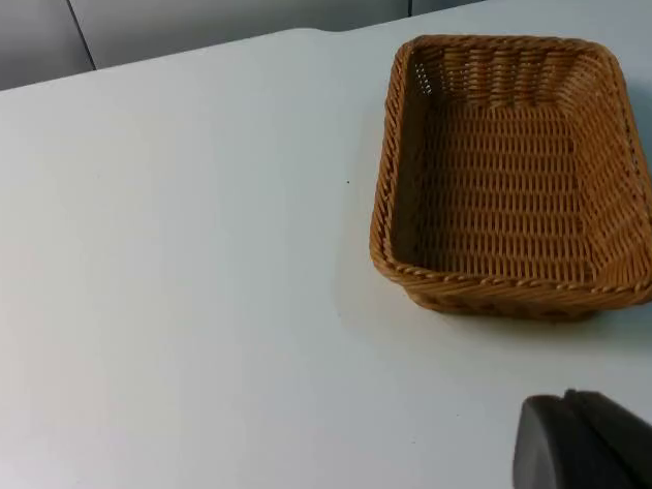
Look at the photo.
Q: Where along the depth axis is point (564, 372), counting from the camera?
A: roughly 44.3 centimeters
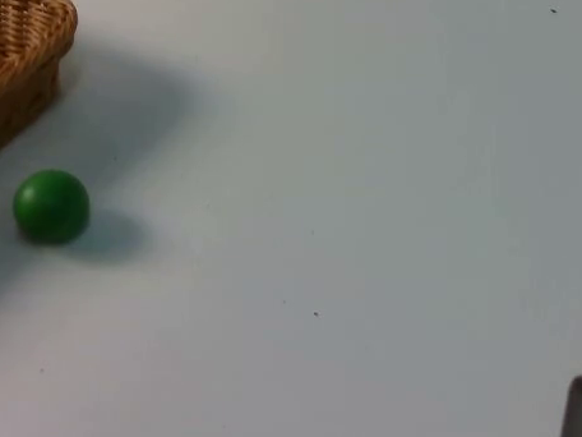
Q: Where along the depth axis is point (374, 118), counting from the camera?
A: roughly 57.1 centimeters
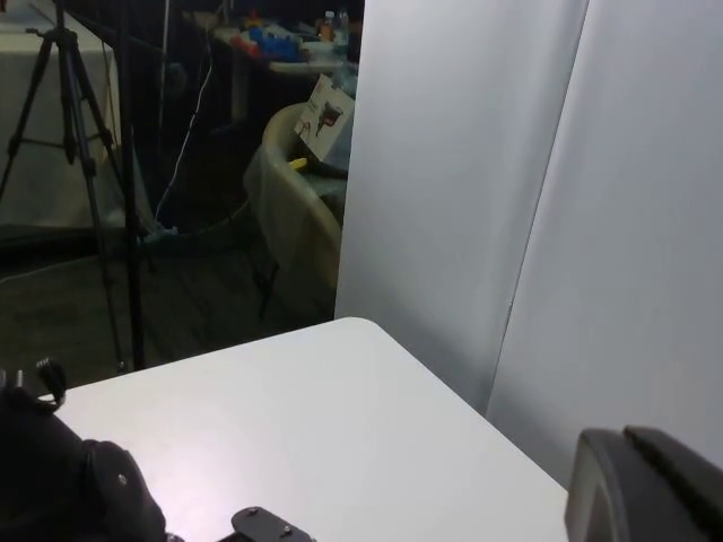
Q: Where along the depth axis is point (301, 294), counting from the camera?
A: roughly 259.3 centimeters
